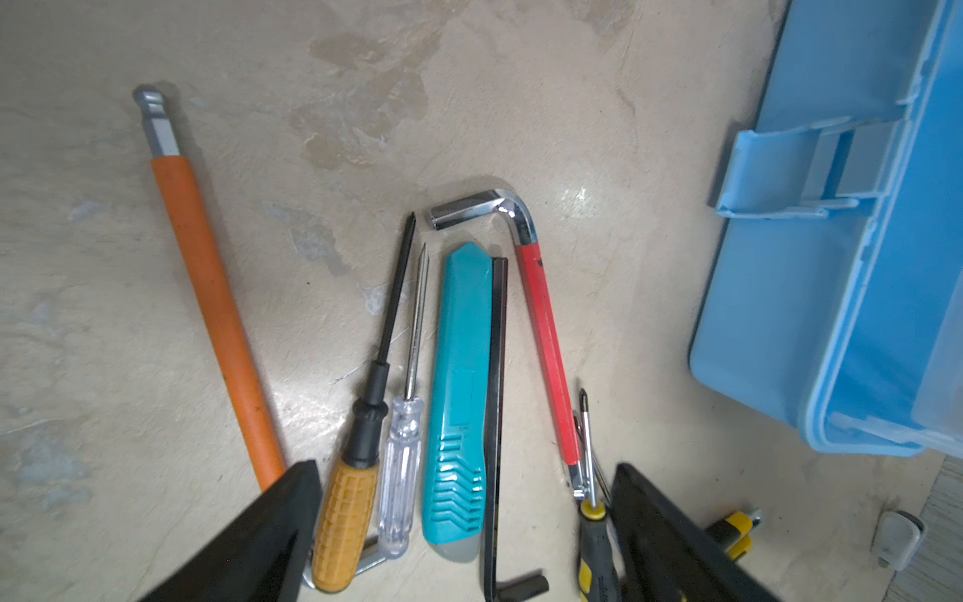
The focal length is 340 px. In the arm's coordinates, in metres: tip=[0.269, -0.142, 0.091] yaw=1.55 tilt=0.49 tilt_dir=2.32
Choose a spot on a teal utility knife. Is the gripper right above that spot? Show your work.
Teal utility knife: at (462, 390)
Going straight down, the gripper lands at: (405, 386)
Gap right in the image ≈ 0.027 m
Gap up in the image ≈ -0.003 m
Image right, in the arm's axes = (cos(yaw), sin(yaw)) = (cos(1.55), sin(1.55)) = (0.021, 1.000)
Image up, in the arm's axes = (-sin(yaw), cos(yaw)) = (-1.000, 0.021)
Move = gap right · image right + gap up · image up = 0.027 · (0.021, 1.000) + (-0.003) · (-1.000, 0.021) = (0.004, 0.027) m
Target = tip + move = (0.269, -0.142) + (0.004, 0.027) = (0.273, -0.115) m
Length of the move = √(0.004² + 0.027²) = 0.027 m
Lined up (within 0.02 m)? 0.027 ≥ 0.02, so no
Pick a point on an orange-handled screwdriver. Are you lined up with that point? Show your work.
Orange-handled screwdriver: at (349, 515)
Going straight down, the gripper lands at: (405, 386)
Gap right in the image ≈ -0.028 m
Gap up in the image ≈ -0.047 m
Image right, in the arm's axes = (cos(yaw), sin(yaw)) = (cos(1.55), sin(1.55)) = (0.021, 1.000)
Image up, in the arm's axes = (-sin(yaw), cos(yaw)) = (-1.000, 0.021)
Move = gap right · image right + gap up · image up = -0.028 · (0.021, 1.000) + (-0.047) · (-1.000, 0.021) = (0.046, -0.029) m
Target = tip + move = (0.269, -0.142) + (0.046, -0.029) = (0.315, -0.171) m
Length of the move = √(0.046² + (-0.029)²) = 0.054 m
Lined up (within 0.02 m)? 0.054 ≥ 0.02, so no
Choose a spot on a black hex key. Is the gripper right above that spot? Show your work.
Black hex key: at (498, 390)
Going straight down, the gripper lands at: (405, 386)
Gap right in the image ≈ 0.048 m
Gap up in the image ≈ -0.008 m
Image right, in the arm's axes = (cos(yaw), sin(yaw)) = (cos(1.55), sin(1.55)) = (0.021, 1.000)
Image up, in the arm's axes = (-sin(yaw), cos(yaw)) = (-1.000, 0.021)
Move = gap right · image right + gap up · image up = 0.048 · (0.021, 1.000) + (-0.008) · (-1.000, 0.021) = (0.009, 0.048) m
Target = tip + move = (0.269, -0.142) + (0.009, 0.048) = (0.278, -0.094) m
Length of the move = √(0.009² + 0.048²) = 0.049 m
Lined up (within 0.02 m)? 0.049 ≥ 0.02, so no
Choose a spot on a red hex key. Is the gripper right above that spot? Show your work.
Red hex key: at (544, 334)
Going straight down, the gripper lands at: (405, 386)
Gap right in the image ≈ 0.075 m
Gap up in the image ≈ 0.018 m
Image right, in the arm's axes = (cos(yaw), sin(yaw)) = (cos(1.55), sin(1.55)) = (0.021, 1.000)
Image up, in the arm's axes = (-sin(yaw), cos(yaw)) = (-1.000, 0.021)
Move = gap right · image right + gap up · image up = 0.075 · (0.021, 1.000) + 0.018 · (-1.000, 0.021) = (-0.016, 0.075) m
Target = tip + move = (0.269, -0.142) + (-0.016, 0.075) = (0.253, -0.067) m
Length of the move = √((-0.016)² + 0.075²) = 0.077 m
Lined up (within 0.02 m)? 0.077 ≥ 0.02, so no
